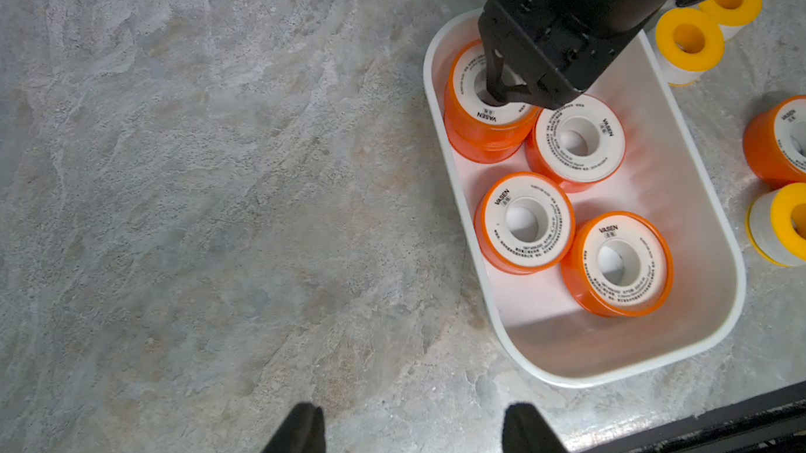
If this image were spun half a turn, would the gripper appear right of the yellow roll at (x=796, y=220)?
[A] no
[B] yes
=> [B] yes
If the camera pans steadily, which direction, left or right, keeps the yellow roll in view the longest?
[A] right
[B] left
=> [A] right
